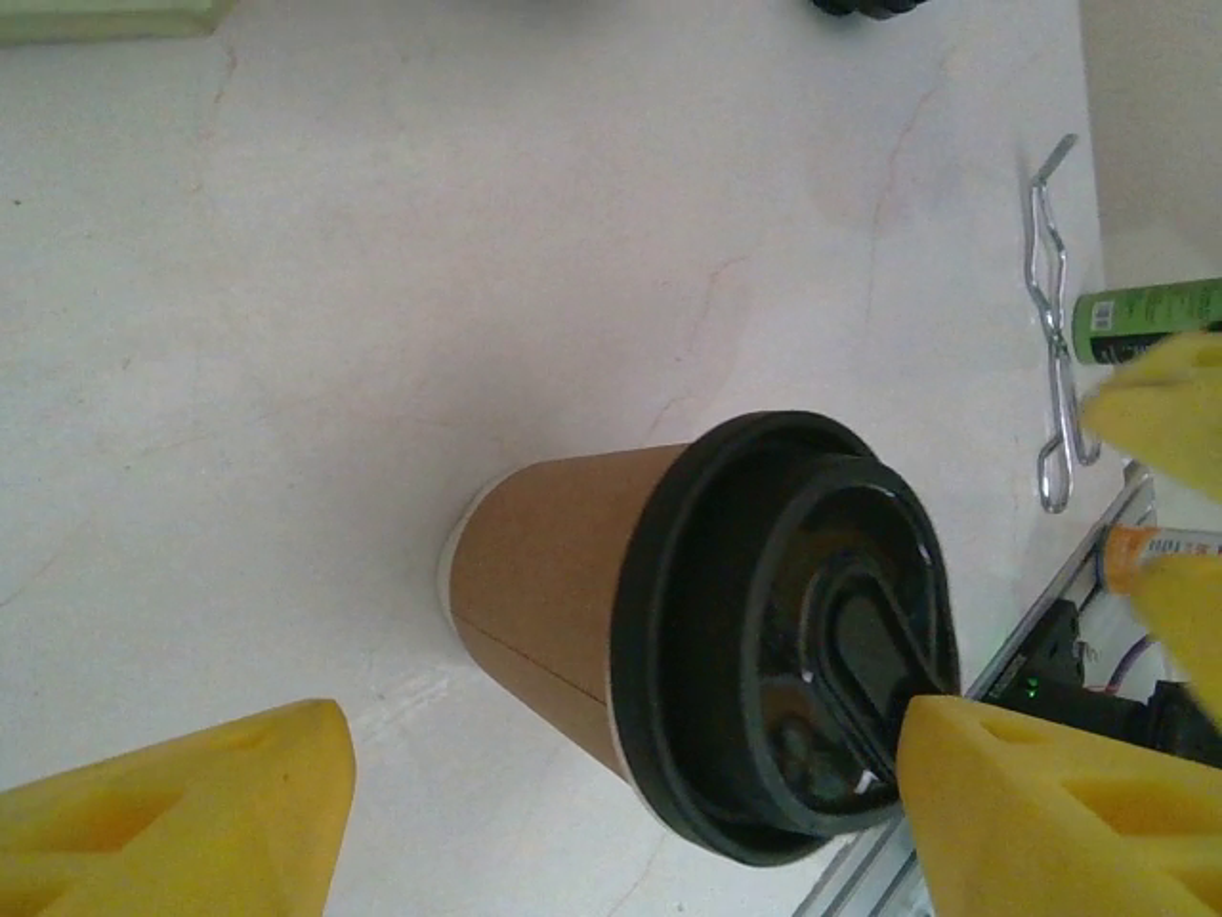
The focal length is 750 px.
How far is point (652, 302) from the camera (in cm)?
25.5
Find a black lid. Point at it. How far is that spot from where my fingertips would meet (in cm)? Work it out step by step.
Where the fingertips would meet: at (624, 736), depth: about 9.4 cm
Black lid: at (783, 619), depth: about 13.0 cm
Ahead = object depth - fingertip depth = 13.0 - 9.4 = 3.6 cm
Right of the fingertips: about 2.8 cm
Down from the fingertips: about -0.7 cm
Straight-line distance = sqrt(ahead^2 + right^2 + down^2) = sqrt(3.6^2 + 2.8^2 + (-0.7)^2) = 4.6 cm
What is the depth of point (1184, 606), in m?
0.151
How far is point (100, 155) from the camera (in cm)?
15.4
